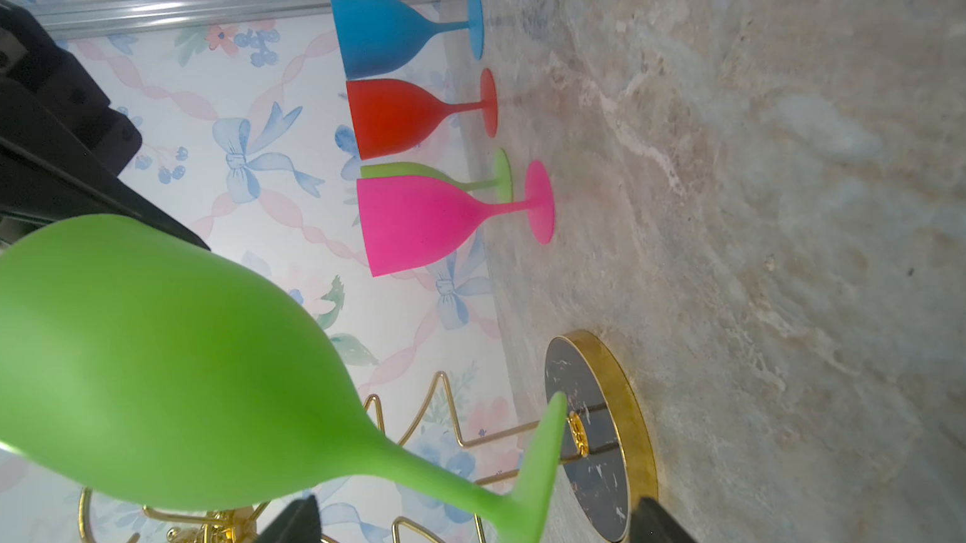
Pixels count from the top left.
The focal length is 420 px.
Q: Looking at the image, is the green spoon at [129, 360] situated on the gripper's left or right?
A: Going by the photo, left.
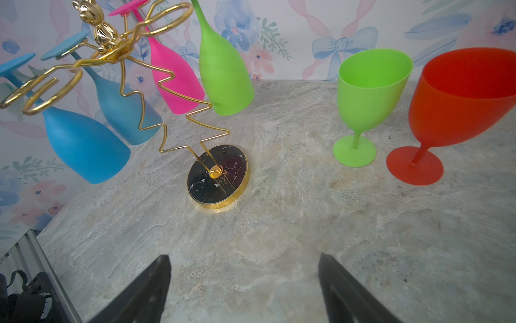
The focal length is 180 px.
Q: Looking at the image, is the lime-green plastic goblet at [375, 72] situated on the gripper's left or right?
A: Going by the photo, right.
